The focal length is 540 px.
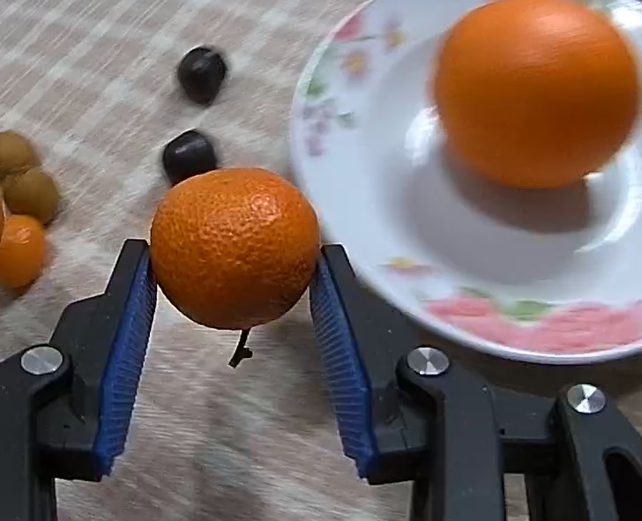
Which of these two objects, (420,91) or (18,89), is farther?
(18,89)

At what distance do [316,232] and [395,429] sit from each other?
5.0 centimetres

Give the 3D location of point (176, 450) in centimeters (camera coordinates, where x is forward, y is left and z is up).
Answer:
(16.1, 4.2, -6.2)

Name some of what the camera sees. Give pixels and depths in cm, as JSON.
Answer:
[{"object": "kumquat", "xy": [18, 250], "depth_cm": 18.2}, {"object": "large orange", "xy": [538, 92], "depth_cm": 14.6}]

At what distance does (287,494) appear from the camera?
0.153 metres

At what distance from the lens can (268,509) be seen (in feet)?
0.496

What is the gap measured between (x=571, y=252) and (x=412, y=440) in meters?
0.125

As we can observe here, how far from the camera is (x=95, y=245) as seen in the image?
203mm

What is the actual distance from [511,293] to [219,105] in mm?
151

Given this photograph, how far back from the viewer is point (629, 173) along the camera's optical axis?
0.184 m

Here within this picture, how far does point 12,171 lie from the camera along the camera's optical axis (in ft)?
0.694

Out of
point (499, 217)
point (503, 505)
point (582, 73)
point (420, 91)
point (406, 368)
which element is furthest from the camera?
point (420, 91)

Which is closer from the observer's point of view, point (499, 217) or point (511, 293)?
point (511, 293)

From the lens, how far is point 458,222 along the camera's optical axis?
0.618ft

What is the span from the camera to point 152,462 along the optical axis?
0.159 meters

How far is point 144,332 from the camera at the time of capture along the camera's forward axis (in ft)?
0.339

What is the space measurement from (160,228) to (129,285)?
0.016 m

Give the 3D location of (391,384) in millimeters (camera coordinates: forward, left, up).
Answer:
(84, -11, -20)
